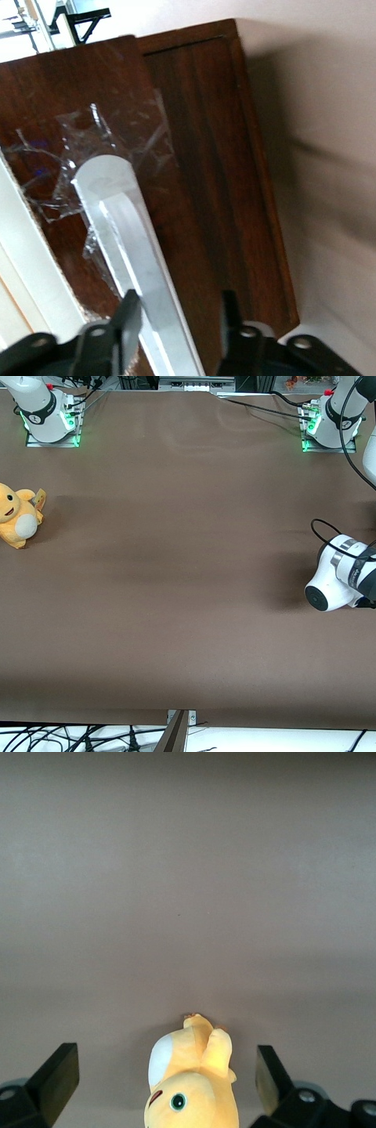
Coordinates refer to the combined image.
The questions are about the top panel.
From where the picture was taken, the long white bar handle located at (x=122, y=223) is about 5.5 in away.
The nearer to the camera, of pixel (x=10, y=356) and pixel (x=104, y=275), is pixel (x=10, y=356).
The distance between the camera and pixel (x=294, y=193) comes out to 11.0 in.
Between pixel (x=12, y=92) and pixel (x=244, y=126), the one that comes first in depth is pixel (x=12, y=92).
Depth-wise, of pixel (x=228, y=53) and pixel (x=65, y=133), the nearer is pixel (x=65, y=133).
The 3D distance between pixel (x=294, y=193) and the long white bar handle located at (x=122, y=223) comes to 7.5 in.
